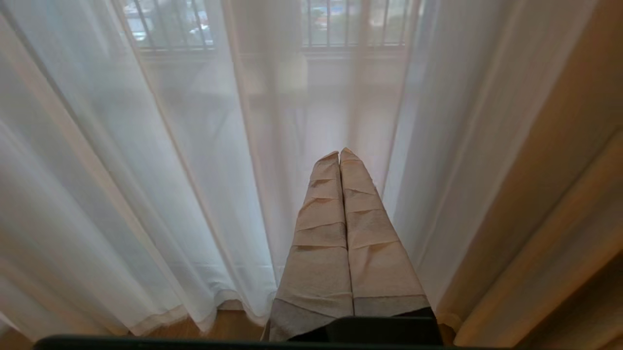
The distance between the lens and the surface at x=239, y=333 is 4.1 ft.
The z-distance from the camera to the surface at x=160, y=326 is 4.2 ft.
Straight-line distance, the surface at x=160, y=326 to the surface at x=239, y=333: 1.1 ft.
